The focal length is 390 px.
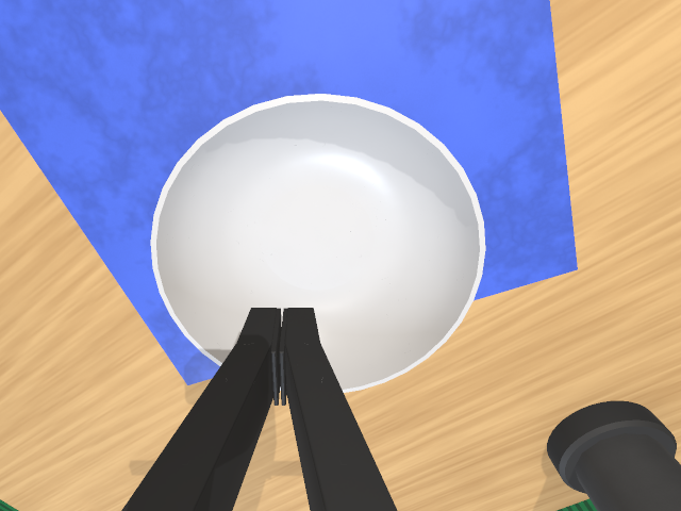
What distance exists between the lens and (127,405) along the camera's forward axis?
1.029 feet

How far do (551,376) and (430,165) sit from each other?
0.217 m

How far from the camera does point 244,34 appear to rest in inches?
7.98

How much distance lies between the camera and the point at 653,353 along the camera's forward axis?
31.6 cm

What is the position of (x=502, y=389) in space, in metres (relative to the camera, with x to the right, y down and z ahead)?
(0.129, 0.107, 0.324)

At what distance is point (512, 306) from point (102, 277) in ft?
0.958

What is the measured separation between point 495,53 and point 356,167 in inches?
3.67

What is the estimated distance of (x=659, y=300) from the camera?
0.966 feet

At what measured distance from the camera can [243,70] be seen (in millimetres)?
210

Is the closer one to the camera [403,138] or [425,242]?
[403,138]

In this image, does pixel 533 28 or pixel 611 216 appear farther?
pixel 611 216

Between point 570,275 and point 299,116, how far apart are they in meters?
0.215

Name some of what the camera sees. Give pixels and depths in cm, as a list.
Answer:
- bowl (321, 233): 25.0 cm

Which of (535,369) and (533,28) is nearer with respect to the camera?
(533,28)

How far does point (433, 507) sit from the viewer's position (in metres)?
0.388

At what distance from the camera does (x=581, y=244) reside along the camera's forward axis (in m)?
0.271

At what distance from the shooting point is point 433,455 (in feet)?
1.166

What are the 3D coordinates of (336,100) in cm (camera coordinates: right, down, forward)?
(-0.2, -7.0, 17.7)
